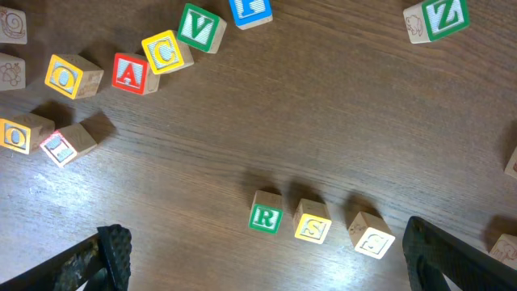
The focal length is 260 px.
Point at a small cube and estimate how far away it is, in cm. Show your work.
Location: (372, 238)
Endpoints: (360, 252), (380, 219)
Apparent span = sqrt((380 - 360)^2 + (252 - 219)^2) = 39 px
Actual span: about 4.1 cm
Depth = focal length * actual span / apparent span = 260 * 4.1 / 39 = 27.3 cm
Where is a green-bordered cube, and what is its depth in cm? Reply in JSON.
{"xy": [437, 17], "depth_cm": 20.0}
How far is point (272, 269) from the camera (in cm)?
32.4
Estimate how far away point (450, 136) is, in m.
0.26
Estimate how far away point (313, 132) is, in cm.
26.6
